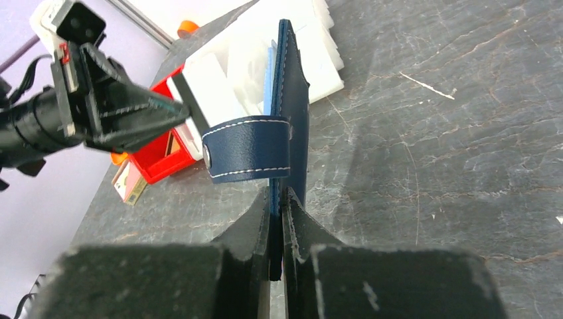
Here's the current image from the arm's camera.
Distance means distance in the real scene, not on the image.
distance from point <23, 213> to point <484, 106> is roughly 889 millimeters
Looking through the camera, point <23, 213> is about 659 millimeters away.
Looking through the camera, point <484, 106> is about 239 millimeters away.
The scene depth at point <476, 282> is 32 millimeters.
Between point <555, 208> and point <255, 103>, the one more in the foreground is point <555, 208>.
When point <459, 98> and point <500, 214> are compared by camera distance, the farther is point <459, 98>.
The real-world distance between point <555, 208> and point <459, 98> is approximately 112 millimeters.
